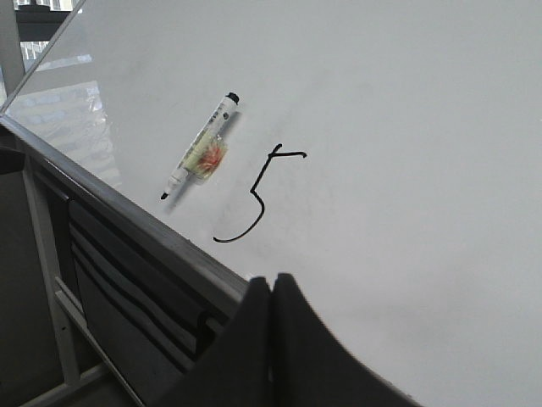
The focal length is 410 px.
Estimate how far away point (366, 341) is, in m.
0.287
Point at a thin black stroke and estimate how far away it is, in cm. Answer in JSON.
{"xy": [273, 154], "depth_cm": 40.4}
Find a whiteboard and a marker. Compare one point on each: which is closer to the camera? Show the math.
Whiteboard: pixel (403, 226), depth ≈ 30.7 cm
Marker: pixel (206, 152), depth ≈ 43.4 cm
Comparison: 30.7 < 43.4
Closer: whiteboard
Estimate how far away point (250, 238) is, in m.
0.376
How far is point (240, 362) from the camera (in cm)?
7.2
